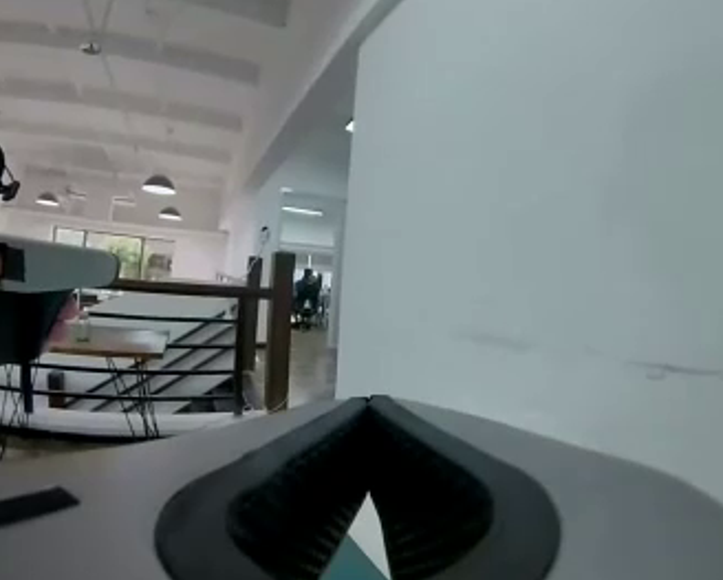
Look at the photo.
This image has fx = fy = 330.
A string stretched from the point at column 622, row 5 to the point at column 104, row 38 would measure four hundred eighty-eight centimetres.
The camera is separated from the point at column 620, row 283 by forty centimetres.
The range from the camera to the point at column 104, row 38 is two hundred sixty-six centimetres.
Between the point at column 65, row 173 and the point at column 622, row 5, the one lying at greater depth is the point at column 65, row 173.
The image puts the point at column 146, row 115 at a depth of four hundred seventeen centimetres.
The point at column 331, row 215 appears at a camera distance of five hundred twenty-three centimetres.
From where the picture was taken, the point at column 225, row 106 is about four hundred forty-three centimetres away.
